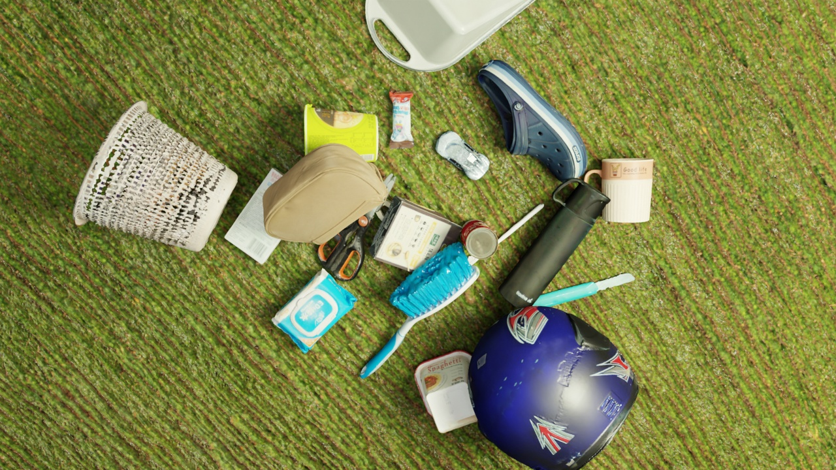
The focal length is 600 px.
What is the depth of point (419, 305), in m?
1.035
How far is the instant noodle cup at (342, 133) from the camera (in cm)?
102.6
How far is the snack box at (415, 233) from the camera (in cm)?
105.6
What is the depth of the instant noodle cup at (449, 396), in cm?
107.4
